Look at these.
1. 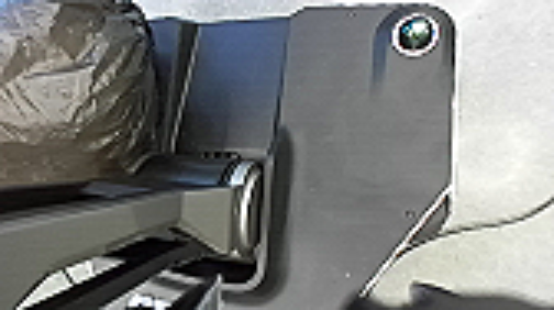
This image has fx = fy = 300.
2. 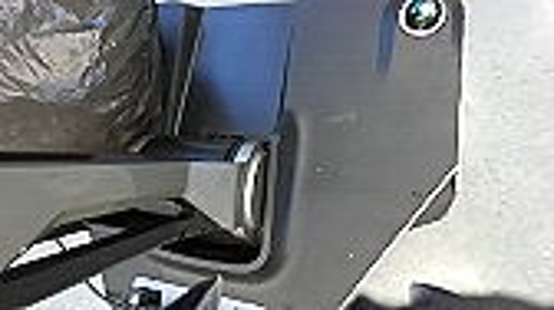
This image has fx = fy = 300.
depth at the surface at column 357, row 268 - 0.361 m
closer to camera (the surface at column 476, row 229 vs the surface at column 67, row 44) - the surface at column 67, row 44
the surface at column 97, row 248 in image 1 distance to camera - 0.187 m
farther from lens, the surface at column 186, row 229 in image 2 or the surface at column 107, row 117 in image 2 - the surface at column 107, row 117 in image 2
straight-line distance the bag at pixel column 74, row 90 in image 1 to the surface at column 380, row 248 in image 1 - 0.378 m
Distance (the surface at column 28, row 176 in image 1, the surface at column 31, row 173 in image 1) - 0.004 m
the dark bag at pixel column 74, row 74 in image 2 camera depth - 0.290 m
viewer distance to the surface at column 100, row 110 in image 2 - 0.320 m
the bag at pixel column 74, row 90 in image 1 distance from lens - 0.291 m
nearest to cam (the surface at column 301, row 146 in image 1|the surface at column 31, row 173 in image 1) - the surface at column 31, row 173 in image 1
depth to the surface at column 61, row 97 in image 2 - 0.290 m
